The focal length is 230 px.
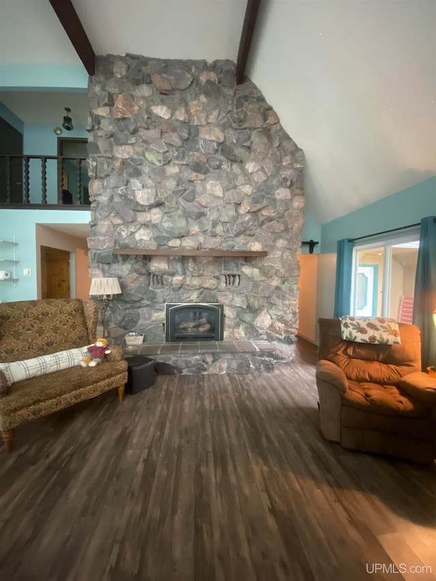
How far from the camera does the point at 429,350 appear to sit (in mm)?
2424

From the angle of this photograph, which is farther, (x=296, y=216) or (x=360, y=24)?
(x=296, y=216)

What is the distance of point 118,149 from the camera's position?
339 cm

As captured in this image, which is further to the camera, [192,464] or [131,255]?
[131,255]

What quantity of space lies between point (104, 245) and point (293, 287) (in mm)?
2979

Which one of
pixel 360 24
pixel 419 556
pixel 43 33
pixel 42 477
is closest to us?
pixel 419 556

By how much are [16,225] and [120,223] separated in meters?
1.96

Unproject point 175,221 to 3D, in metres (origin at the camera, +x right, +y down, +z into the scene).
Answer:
(-0.64, -1.05, 3.51)

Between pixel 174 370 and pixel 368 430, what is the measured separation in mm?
2291

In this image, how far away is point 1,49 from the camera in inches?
127

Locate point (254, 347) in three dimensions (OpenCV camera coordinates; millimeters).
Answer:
(541, 839, 3441)

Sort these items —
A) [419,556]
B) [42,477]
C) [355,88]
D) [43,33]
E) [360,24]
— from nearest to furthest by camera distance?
[419,556] < [42,477] < [360,24] < [355,88] < [43,33]

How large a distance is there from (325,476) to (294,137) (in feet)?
13.6

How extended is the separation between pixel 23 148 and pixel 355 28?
250 inches

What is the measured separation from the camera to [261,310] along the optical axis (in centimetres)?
376

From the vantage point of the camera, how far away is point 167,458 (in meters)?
1.78

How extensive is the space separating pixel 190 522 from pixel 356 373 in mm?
1813

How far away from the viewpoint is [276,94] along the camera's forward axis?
3.29 metres

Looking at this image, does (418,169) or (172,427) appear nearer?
(172,427)

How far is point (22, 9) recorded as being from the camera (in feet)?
8.94

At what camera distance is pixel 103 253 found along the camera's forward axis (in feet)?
11.2

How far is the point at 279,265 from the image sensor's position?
3.71m

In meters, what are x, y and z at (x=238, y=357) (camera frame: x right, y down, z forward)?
(0.30, 0.97, 3.33)
